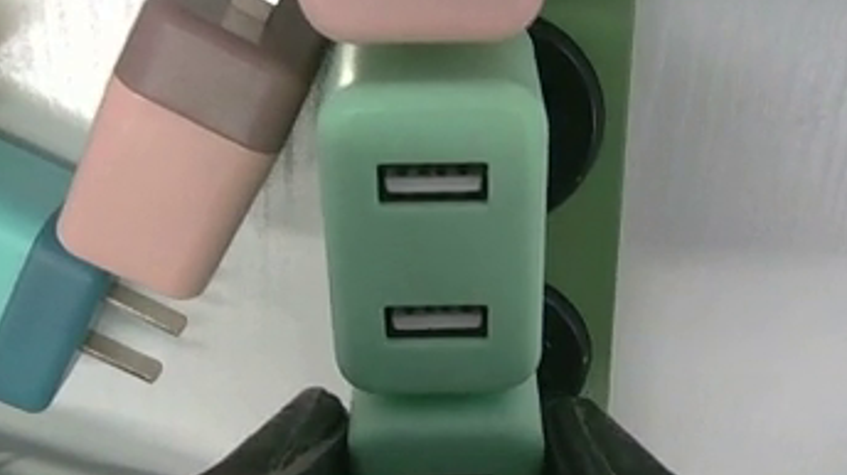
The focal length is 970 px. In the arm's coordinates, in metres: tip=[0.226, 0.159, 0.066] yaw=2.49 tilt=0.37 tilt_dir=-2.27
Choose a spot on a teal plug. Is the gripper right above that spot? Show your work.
Teal plug: pixel (432, 134)
Where the gripper would land: (445, 408)
Offset right in the picture ≈ -0.001 m
Offset up in the picture ≈ 0.052 m
Picture right, in the arm's axes = (cos(yaw), sin(yaw)) = (cos(2.49), sin(2.49)) = (-0.795, 0.606)
Picture up, in the arm's axes = (-sin(yaw), cos(yaw)) = (-0.606, -0.795)
Move = offset right × picture right + offset up × picture up = -0.001 × (-0.795, 0.606) + 0.052 × (-0.606, -0.795) = (-0.031, -0.042) m
Target = tip + move = (0.226, 0.159) + (-0.031, -0.042) = (0.195, 0.117) m
Length of the move = √((-0.031)² + (-0.042)²) = 0.052 m
Lined up (within 0.02 m)? 0.052 ≥ 0.02, so no
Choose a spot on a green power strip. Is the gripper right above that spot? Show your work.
Green power strip: pixel (592, 6)
Where the gripper would land: (445, 408)
Offset right in the picture ≈ 0.022 m
Offset up in the picture ≈ 0.055 m
Picture right, in the arm's axes = (cos(yaw), sin(yaw)) = (cos(2.49), sin(2.49)) = (-0.795, 0.606)
Picture up, in the arm's axes = (-sin(yaw), cos(yaw)) = (-0.606, -0.795)
Move = offset right × picture right + offset up × picture up = 0.022 × (-0.795, 0.606) + 0.055 × (-0.606, -0.795) = (-0.051, -0.030) m
Target = tip + move = (0.226, 0.159) + (-0.051, -0.030) = (0.175, 0.129) m
Length of the move = √((-0.051)² + (-0.030)²) = 0.059 m
Lined up (within 0.02 m)? 0.059 ≥ 0.02, so no
